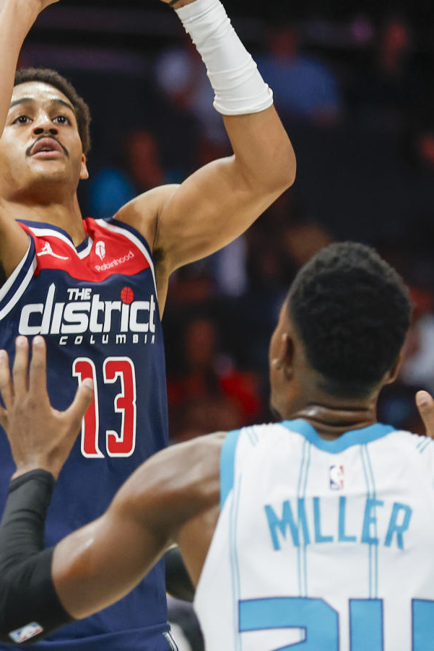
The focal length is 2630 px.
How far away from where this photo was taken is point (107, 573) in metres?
5.07

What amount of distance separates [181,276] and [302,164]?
2800mm

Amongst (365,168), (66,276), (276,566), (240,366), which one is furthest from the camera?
(365,168)

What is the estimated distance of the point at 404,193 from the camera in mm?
21438

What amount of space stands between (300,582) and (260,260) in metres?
14.1

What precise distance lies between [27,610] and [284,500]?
58 cm

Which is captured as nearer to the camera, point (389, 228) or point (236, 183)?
point (236, 183)

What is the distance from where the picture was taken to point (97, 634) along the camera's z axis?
6.78 m

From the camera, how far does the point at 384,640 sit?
15.7ft

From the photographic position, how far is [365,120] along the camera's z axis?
22.9 metres

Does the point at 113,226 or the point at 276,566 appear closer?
the point at 276,566

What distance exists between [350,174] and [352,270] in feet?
53.1

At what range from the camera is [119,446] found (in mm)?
7111

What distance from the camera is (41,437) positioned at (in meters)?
5.54

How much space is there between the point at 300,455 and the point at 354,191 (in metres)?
16.3

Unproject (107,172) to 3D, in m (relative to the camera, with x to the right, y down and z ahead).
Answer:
(-0.78, -1.10, 18.82)

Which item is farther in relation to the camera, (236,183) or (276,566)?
(236,183)

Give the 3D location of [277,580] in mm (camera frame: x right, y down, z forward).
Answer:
(112, 472, 4867)

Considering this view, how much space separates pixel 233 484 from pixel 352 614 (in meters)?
0.36

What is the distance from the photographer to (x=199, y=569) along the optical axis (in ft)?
16.4

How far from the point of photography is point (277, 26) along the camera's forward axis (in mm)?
22236

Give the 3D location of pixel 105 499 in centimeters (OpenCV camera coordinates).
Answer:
(-30, 46, 698)

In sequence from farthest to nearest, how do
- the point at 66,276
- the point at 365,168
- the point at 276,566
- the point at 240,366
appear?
1. the point at 365,168
2. the point at 240,366
3. the point at 66,276
4. the point at 276,566
